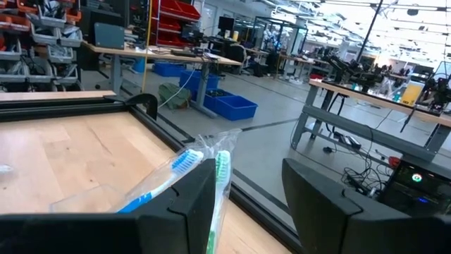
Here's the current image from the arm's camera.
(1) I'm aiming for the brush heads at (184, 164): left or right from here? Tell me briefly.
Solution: left
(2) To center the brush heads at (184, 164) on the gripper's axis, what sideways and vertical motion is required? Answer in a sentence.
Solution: It's 48 mm left and 47 mm down.
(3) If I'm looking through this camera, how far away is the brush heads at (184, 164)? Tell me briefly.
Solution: About 205 mm.
